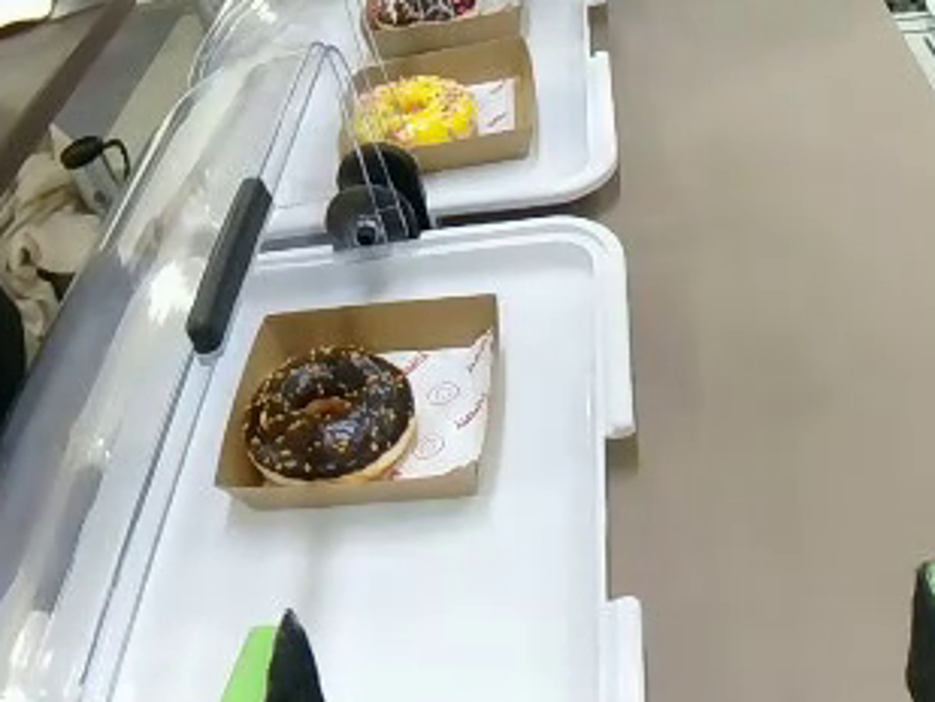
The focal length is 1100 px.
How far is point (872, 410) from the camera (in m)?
0.552
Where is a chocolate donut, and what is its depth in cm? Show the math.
Location: (328, 419)
Edge pixels: (246, 416), (413, 416)
Apparent span = 413 - 246 = 167 px
Actual span: about 9.2 cm
Distance = focal length * actual span / apparent span = 1100 * 9.2 / 167 = 60.6 cm
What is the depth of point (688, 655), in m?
0.466
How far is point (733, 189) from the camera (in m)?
0.712
